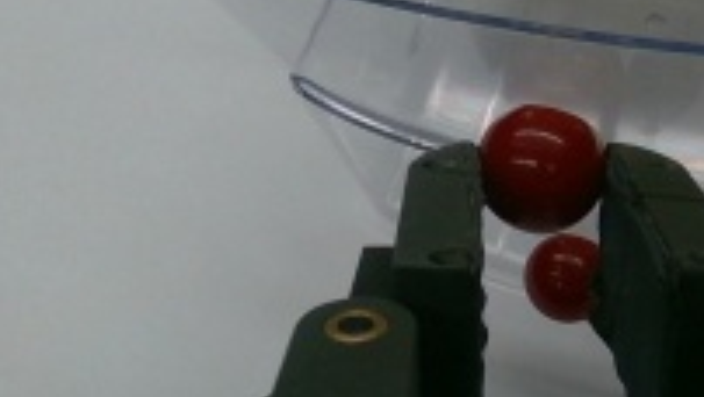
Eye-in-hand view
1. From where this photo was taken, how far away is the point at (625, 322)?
86mm.
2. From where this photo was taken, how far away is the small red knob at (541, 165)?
93mm.
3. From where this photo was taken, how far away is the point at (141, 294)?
213mm.
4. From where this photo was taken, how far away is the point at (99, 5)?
299mm.
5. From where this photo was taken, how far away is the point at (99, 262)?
223mm.
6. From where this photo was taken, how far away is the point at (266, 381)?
188mm.
